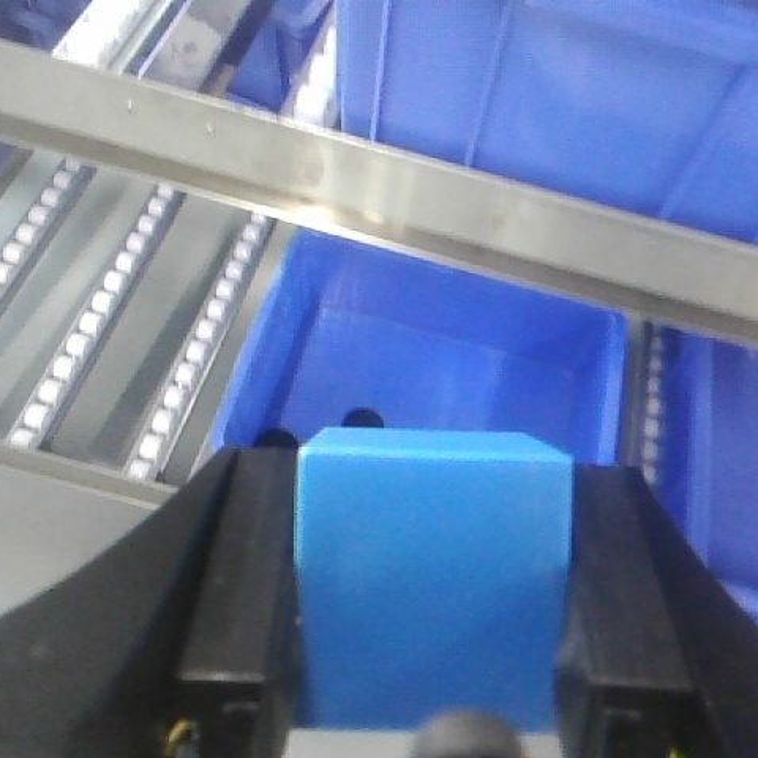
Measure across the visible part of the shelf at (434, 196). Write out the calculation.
True span ≈ 6.9 cm
Endpoints: (419, 254), (444, 163)
Span in the image = √((444 - 419)² + (254 - 163)²) = 94 px
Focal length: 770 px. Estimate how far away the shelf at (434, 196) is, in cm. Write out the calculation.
Depth = focal length · true span / span in the image = 770 · 6.9 / 94 = 56.5 cm
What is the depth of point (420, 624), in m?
0.099
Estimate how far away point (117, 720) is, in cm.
6.3
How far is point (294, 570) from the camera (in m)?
0.095
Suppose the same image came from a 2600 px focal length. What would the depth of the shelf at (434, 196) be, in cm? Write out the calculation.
Depth = focal length · true span / span in the image = 2600 · 6.9 / 94 = 190.9 cm
